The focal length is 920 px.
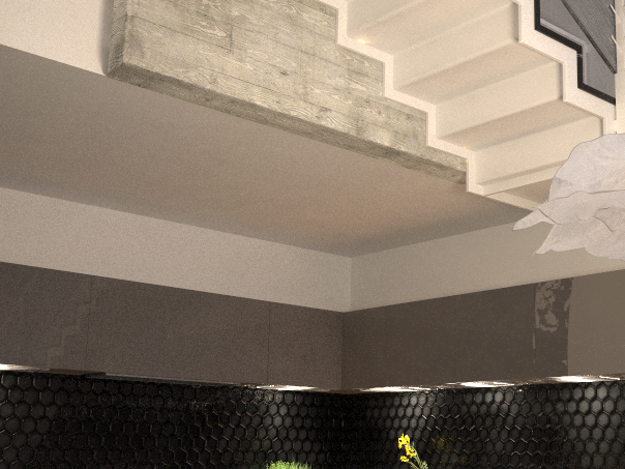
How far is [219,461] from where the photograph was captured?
5.85 metres

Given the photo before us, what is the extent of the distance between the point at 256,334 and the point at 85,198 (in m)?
1.31

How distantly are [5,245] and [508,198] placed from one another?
2788 millimetres

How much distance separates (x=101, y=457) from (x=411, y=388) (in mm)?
1926

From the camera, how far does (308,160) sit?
4611 mm

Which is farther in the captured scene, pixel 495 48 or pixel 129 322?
pixel 129 322

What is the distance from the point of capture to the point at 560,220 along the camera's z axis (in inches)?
67.2

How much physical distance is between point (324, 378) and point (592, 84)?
2518 mm

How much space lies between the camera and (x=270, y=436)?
6.12 meters

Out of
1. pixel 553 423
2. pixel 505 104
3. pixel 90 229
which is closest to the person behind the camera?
pixel 505 104

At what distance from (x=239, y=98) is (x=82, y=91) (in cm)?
64

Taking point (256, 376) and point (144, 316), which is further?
point (256, 376)

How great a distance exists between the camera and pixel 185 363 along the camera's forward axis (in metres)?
5.42

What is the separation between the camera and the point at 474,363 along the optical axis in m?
5.23

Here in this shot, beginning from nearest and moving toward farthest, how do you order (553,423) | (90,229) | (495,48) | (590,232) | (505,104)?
(590,232)
(495,48)
(505,104)
(553,423)
(90,229)

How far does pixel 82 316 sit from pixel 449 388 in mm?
2315

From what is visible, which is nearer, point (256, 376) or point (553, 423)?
point (553, 423)

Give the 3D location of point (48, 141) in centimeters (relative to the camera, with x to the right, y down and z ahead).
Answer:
(-125, -44, 448)

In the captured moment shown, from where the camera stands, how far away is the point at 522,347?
4.98 meters

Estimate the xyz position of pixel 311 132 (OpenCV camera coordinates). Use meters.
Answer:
(0.00, -0.46, 4.18)

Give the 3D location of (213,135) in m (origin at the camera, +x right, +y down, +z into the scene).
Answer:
(-0.45, -0.45, 4.29)

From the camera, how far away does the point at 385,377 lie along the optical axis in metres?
5.81

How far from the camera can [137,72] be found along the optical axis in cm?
362
